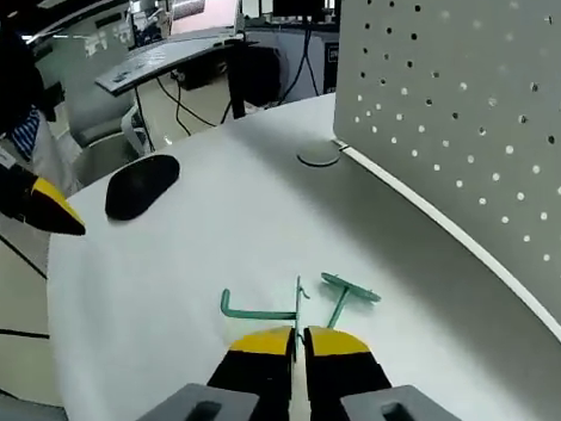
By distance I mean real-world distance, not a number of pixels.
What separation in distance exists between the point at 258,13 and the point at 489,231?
5.17 meters

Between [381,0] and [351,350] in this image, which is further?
[381,0]

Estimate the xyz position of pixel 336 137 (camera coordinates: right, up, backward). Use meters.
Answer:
(0.072, 0.096, -0.317)

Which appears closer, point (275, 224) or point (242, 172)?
point (275, 224)

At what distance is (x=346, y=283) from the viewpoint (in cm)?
15.6

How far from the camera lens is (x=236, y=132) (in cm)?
34.3

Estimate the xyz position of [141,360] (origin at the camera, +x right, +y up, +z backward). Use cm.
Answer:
(-10.2, -10.7, -13.8)

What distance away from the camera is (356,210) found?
226 millimetres

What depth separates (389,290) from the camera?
0.17m

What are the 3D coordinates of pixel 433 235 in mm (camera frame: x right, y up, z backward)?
(139, -23, -198)

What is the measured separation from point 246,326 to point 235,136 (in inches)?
10.14

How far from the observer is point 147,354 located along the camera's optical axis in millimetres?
141

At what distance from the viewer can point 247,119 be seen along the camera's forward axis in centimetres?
37.4

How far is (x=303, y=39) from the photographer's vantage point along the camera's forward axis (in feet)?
5.72

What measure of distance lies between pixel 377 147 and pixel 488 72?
0.14 m

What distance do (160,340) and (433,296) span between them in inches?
8.10

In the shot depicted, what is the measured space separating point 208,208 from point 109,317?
0.14 m

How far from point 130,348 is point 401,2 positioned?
1.126ft

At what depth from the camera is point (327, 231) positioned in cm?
21.1

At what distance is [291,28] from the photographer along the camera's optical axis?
1.84m

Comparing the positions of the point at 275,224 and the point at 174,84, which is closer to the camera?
the point at 275,224

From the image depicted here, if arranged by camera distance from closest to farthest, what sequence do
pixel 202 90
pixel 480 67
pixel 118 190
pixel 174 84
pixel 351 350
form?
1. pixel 351 350
2. pixel 480 67
3. pixel 118 190
4. pixel 202 90
5. pixel 174 84

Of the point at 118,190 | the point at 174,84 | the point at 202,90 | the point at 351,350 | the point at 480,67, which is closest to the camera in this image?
the point at 351,350
